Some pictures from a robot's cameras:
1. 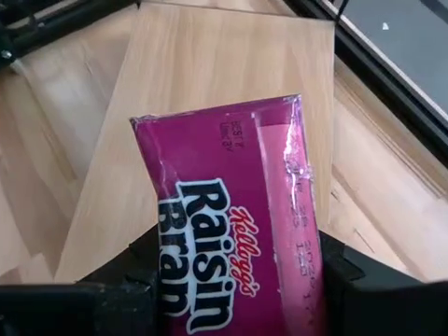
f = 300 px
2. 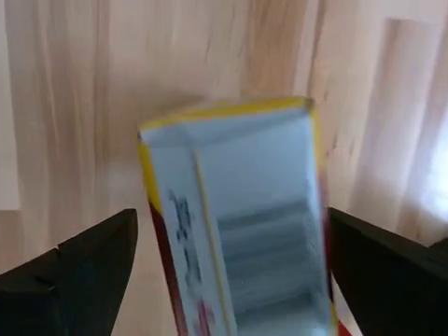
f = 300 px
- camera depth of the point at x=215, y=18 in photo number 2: 173mm.
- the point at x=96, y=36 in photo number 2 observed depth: 161mm.
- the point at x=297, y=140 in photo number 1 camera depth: 61mm.
